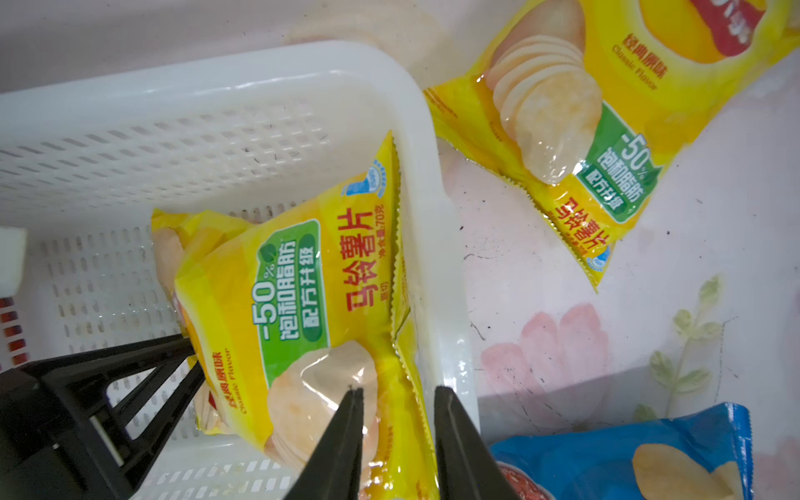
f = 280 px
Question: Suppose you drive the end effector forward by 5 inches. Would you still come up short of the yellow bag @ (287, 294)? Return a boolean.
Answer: False

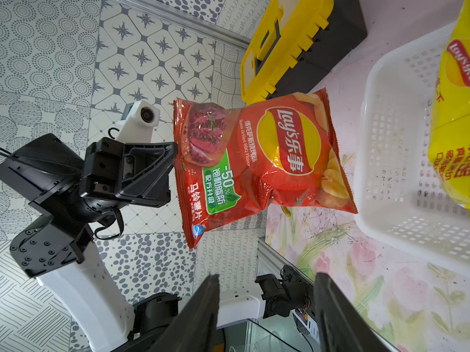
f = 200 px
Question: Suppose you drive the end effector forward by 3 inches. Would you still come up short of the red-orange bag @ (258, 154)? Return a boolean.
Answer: True

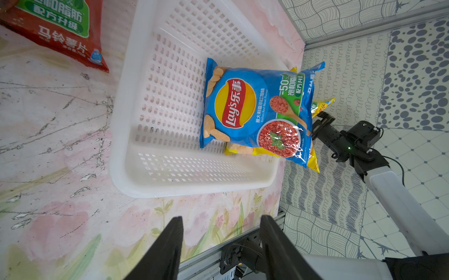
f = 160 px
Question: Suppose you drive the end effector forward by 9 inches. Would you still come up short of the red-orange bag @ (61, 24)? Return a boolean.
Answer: False

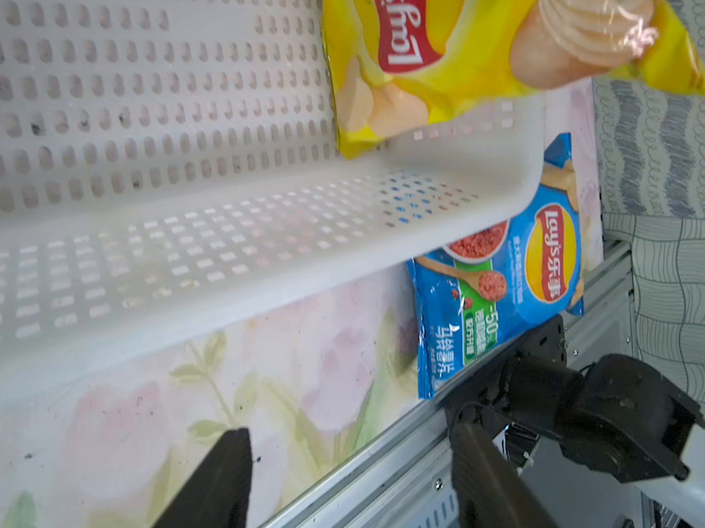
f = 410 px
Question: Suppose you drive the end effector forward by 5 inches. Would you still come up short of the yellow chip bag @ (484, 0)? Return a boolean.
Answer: True

